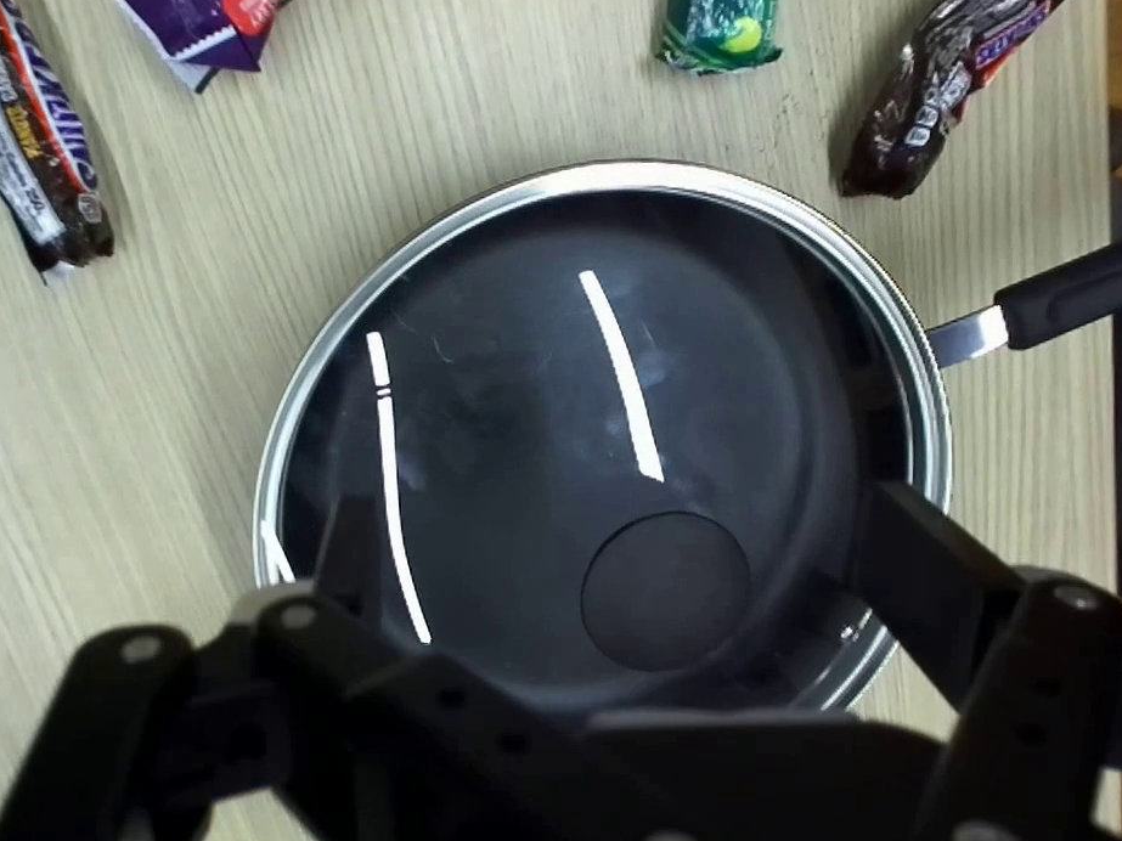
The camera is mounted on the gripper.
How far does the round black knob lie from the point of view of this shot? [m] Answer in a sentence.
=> The round black knob has a depth from the camera of 0.293 m.
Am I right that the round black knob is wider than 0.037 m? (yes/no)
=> Yes
